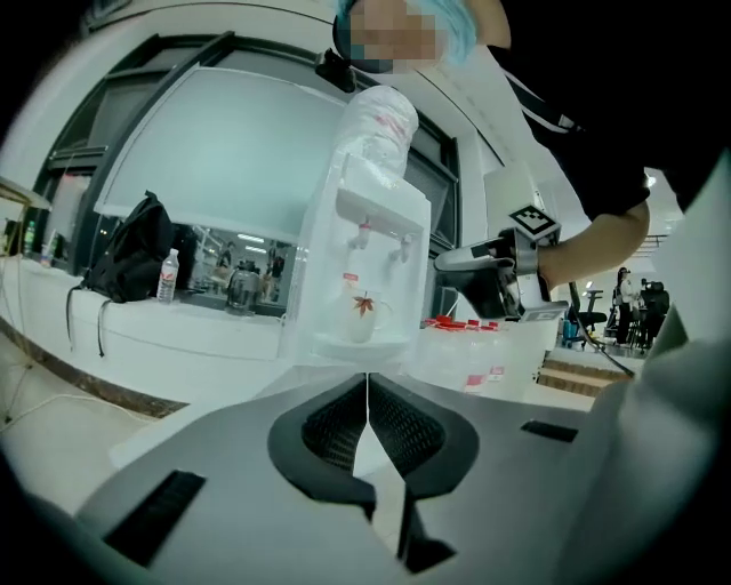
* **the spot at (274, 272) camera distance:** 0.799 metres
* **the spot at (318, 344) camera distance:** 0.299 metres
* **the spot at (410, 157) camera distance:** 1.387 metres
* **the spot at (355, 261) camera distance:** 0.346 metres
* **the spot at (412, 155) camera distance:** 1.394 metres
